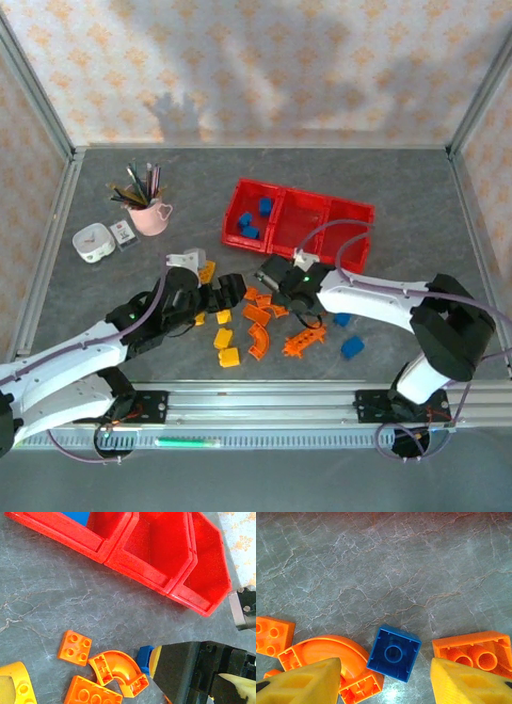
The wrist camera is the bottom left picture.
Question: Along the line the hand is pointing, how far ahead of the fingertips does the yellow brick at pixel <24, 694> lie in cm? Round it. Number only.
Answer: 5

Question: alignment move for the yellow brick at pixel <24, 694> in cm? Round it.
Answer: 7 left, then 6 down

